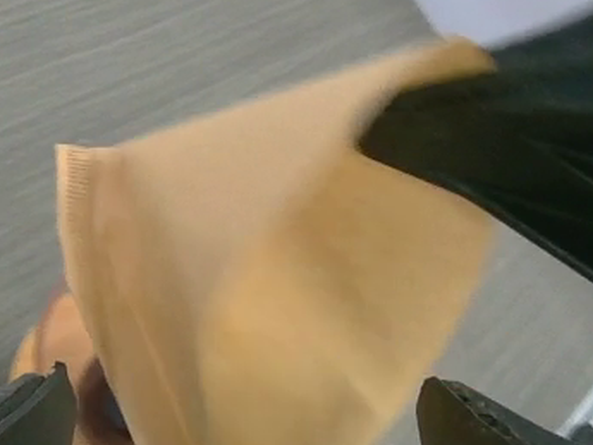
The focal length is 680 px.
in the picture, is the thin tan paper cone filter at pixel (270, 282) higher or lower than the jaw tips higher
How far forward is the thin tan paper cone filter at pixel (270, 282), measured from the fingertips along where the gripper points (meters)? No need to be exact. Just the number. 0.02
